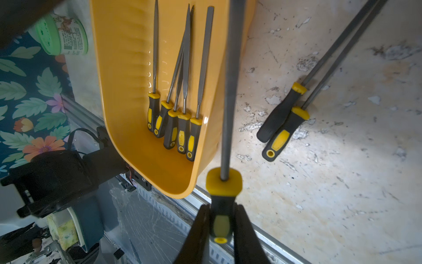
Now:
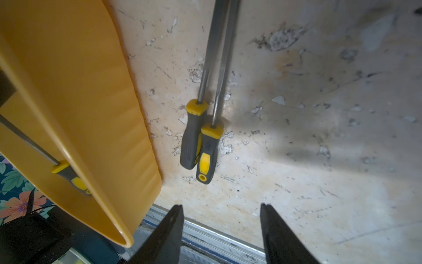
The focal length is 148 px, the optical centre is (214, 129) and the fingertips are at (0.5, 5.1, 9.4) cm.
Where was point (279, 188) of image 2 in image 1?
[339, 182]
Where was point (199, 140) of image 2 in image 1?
[285, 117]
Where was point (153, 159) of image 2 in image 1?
[221, 129]
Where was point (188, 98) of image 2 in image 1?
[286, 82]
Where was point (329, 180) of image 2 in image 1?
[396, 181]
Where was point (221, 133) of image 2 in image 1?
[309, 116]
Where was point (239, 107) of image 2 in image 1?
[332, 98]
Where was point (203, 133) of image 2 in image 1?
[293, 112]
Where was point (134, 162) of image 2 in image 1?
[218, 121]
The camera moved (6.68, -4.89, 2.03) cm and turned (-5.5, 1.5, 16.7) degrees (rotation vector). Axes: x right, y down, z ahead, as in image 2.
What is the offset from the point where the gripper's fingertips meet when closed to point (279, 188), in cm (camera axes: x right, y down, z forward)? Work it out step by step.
Match in image 1: (339, 182)
Lens distortion: small
Corrected for the turn = (339, 182) rotated by (5.5, -1.5, -16.7) degrees = (338, 130)
Shift in x = 338 - 279 = 59 px
Pixels from centre = 338 - 214 = 124 px
Depth = (focal length · move right - pixels from centre · move ahead) / shift = (148 · 6.68 - 124 · 2.03) / 59 = (988.64 - 251.72) / 59 = 736.92 / 59 = 12.5 cm
Right of the camera ≈ 5.4 cm
Down from the camera ≈ 4.6 cm
From the fingertips = (right, down, depth) - fingertips = (5.4, 4.6, 12.5) - (0.5, 5.1, 9.4) = (4.9, -0.5, 3.1) cm
Would closing now pinch that exact spot? no
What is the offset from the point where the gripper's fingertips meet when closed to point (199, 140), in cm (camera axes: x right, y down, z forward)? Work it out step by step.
Match in image 1: (285, 117)
Lens distortion: small
Corrected for the turn = (285, 117) rotated by (5.5, -1.5, -16.7) degrees = (273, 83)
Shift in x = 273 - 199 = 74 px
Pixels from centre = 273 - 214 = 59 px
Depth = (focal length · move right - pixels from centre · move ahead) / shift = (148 · 6.68 - 59 · 2.03) / 74 = (988.64 - 119.77) / 74 = 868.87 / 74 = 11.7 cm
Right of the camera = (x - centre x) · depth / focal length = (199 - 214) · 11.7 / 148 = -1.2 cm
Down from the camera = (y - centre y) · depth / focal length = (140 - 129) · 11.7 / 148 = 0.9 cm
From the fingertips = (right, down, depth) - fingertips = (-1.2, 0.9, 11.7) - (0.5, 5.1, 9.4) = (-1.7, -4.2, 2.3) cm
Would closing now pinch that exact spot? no
